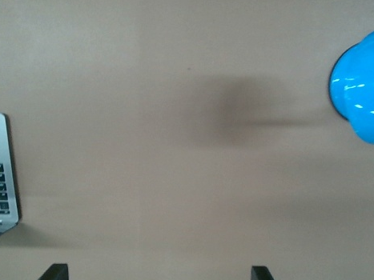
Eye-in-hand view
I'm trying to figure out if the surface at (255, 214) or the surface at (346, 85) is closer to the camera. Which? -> the surface at (346, 85)
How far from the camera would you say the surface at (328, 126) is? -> 55.4 cm
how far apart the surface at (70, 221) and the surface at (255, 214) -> 35.5 cm
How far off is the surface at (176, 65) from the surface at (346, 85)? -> 29.2 cm
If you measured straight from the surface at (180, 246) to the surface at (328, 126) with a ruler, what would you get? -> 35.3 cm
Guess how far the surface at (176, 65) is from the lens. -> 54.0 cm
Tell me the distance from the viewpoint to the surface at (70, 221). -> 58.8 cm
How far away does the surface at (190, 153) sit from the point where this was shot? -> 56.4 cm
